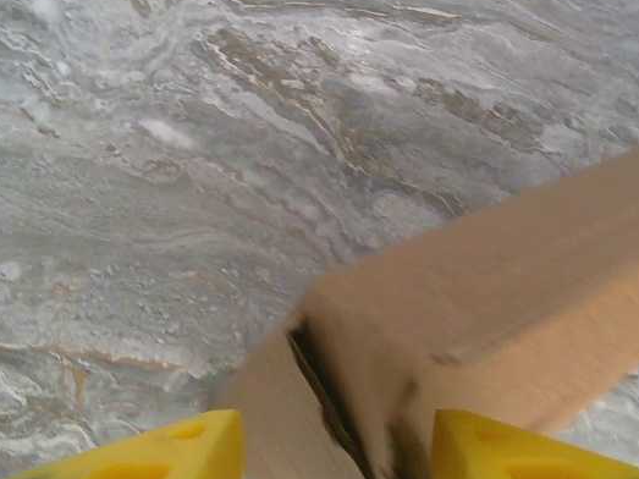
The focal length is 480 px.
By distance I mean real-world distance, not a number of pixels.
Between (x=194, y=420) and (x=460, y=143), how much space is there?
329mm

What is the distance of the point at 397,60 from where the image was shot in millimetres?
381

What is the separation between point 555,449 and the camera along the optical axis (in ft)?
0.229

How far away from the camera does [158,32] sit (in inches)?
12.59

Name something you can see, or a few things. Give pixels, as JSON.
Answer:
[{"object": "dark slit", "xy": [331, 402]}]

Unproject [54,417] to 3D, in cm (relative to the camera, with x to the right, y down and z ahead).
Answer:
(-12.1, 8.1, 21.7)

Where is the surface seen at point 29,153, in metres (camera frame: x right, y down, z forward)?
(-0.156, -0.046, 0.261)

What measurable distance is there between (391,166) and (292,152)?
71mm

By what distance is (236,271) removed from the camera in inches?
10.68

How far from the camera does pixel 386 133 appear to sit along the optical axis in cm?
34.7

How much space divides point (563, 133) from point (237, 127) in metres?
0.283

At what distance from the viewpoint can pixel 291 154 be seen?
0.314 meters

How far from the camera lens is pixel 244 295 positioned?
26.7 cm

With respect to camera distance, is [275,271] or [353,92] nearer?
[275,271]

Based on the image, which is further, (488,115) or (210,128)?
(488,115)

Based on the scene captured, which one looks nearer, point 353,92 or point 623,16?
point 353,92

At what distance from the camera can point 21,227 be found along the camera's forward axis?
0.245 m

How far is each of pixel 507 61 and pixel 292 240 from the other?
278mm
